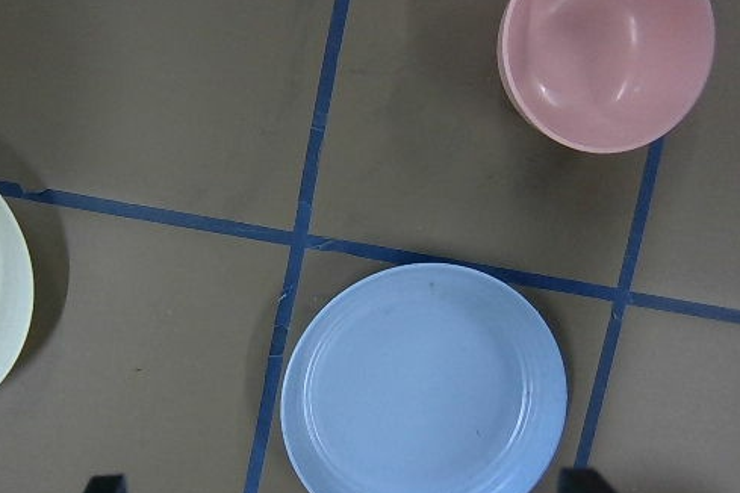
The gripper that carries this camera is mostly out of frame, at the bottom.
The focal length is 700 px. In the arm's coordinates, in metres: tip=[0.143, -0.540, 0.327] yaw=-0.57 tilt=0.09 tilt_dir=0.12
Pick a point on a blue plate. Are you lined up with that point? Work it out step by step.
Blue plate: pixel (422, 401)
Going straight down, the gripper lands at: (272, 290)
Offset right in the picture ≈ 0.107 m
Offset up in the picture ≈ -0.084 m
Picture right, in the arm's axes = (cos(yaw), sin(yaw)) = (cos(-0.57), sin(-0.57)) = (0.842, -0.540)
Picture up, in the arm's axes = (-sin(yaw), cos(yaw)) = (0.540, 0.842)
Move = offset right × picture right + offset up × picture up = 0.107 × (0.842, -0.540) + (-0.084) × (0.540, 0.842) = (0.045, -0.129) m
New position = tip + move = (0.143, -0.540) + (0.045, -0.129) = (0.188, -0.669) m
Length of the move = √(0.045² + (-0.129)²) = 0.137 m
Lined up (within 0.02 m)? 0.137 ≥ 0.02, so no
